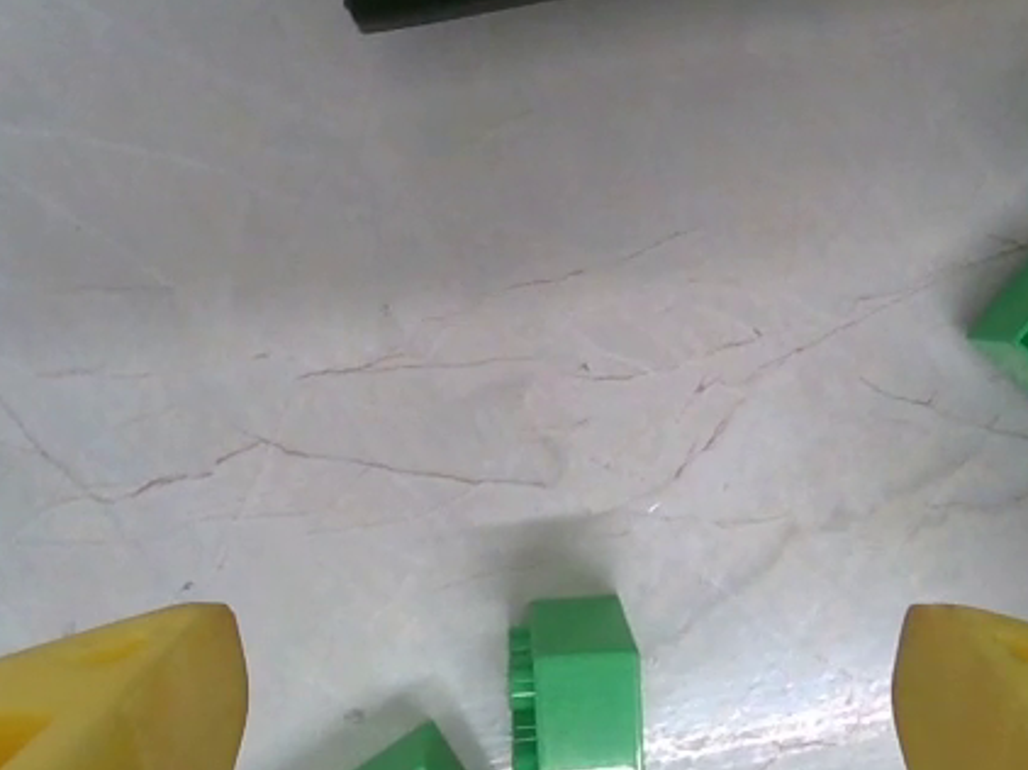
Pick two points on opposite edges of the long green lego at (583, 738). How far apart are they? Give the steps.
True size ≈ 2.4 cm
Opposite edges: (514, 741), (643, 736)
Size in pixels = √((643 - 514)² + (741 - 736)²) = 129 px
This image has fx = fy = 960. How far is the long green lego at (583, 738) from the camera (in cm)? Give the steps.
Depth = focal length · true size / size in pixels = 960 · 2.4 / 129 = 17.9 cm
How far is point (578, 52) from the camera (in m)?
0.201
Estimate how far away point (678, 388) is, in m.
0.203
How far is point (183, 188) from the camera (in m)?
0.196
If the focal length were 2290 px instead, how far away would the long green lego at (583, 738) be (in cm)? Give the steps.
Depth = focal length · true size / size in pixels = 2290 · 2.4 / 129 = 42.6 cm
